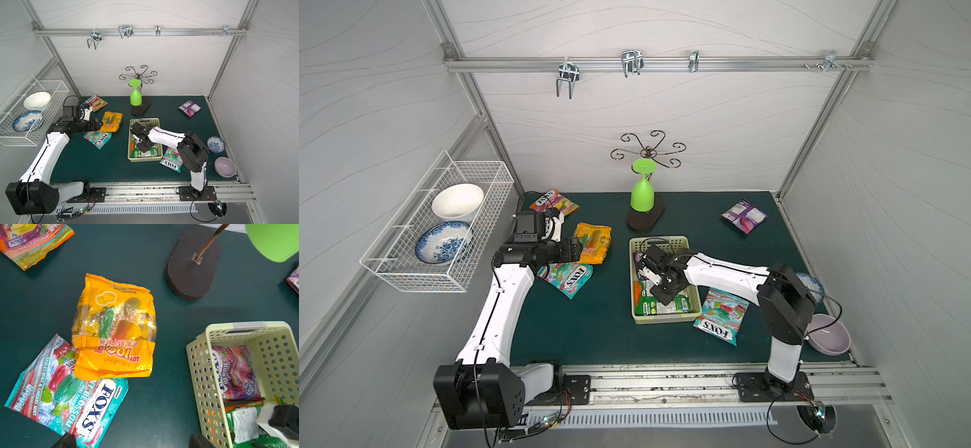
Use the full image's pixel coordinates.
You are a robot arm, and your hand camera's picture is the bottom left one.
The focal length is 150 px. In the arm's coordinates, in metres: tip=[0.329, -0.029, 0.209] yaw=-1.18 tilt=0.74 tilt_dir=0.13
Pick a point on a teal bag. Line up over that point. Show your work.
Teal bag: pixel (68, 389)
Where the gripper would land: (109, 412)
Offset right in the picture: about -0.068 m
Offset up in the picture: about 0.035 m
Picture right, in the arm's axes = (cos(yaw), sin(yaw)) = (cos(-1.18), sin(-1.18)) = (0.381, -0.925)
Picture up, in the arm's axes = (-sin(yaw), cos(yaw)) = (0.925, 0.381)
Move = offset right * picture right + offset up * picture up = -0.068 * (0.381, -0.925) + 0.035 * (0.925, 0.381) = (0.006, 0.076) m
Goal = tip + move = (0.329, -0.029) + (0.006, 0.076) = (0.335, 0.047) m
Length of the move = sqrt(0.006^2 + 0.076^2) = 0.076 m
Already lined up (within 0.02 m)? 0.076 >= 0.02, so no
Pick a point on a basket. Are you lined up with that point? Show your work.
Basket: pixel (279, 356)
Where the gripper would land: (109, 412)
Offset right in the picture: about 0.358 m
Offset up in the picture: about 0.102 m
Picture right, in the arm's axes = (cos(yaw), sin(yaw)) = (cos(-1.18), sin(-1.18)) = (0.381, -0.925)
Picture up, in the arm's axes = (-sin(yaw), cos(yaw)) = (0.925, 0.381)
Move = offset right * picture right + offset up * picture up = 0.358 * (0.381, -0.925) + 0.102 * (0.925, 0.381) = (0.231, -0.292) m
Goal = tip + move = (0.329, -0.029) + (0.231, -0.292) = (0.560, -0.321) m
Length of the move = sqrt(0.231^2 + (-0.292)^2) = 0.372 m
Lined up (within 0.02 m)? 0.372 >= 0.02, so no
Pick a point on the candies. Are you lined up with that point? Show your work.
Candies: pixel (114, 330)
Where the gripper would land: (109, 412)
Offset right in the picture: about 0.003 m
Offset up in the picture: about 0.131 m
Picture right, in the arm's axes = (cos(yaw), sin(yaw)) = (cos(-1.18), sin(-1.18)) = (0.381, -0.925)
Picture up, in the arm's axes = (-sin(yaw), cos(yaw)) = (0.925, 0.381)
Move = offset right * picture right + offset up * picture up = 0.003 * (0.381, -0.925) + 0.131 * (0.925, 0.381) = (0.122, 0.047) m
Goal = tip + move = (0.329, -0.029) + (0.122, 0.047) = (0.451, 0.018) m
Length of the move = sqrt(0.122^2 + 0.047^2) = 0.131 m
Lined up (within 0.02 m)? 0.131 >= 0.02, so no
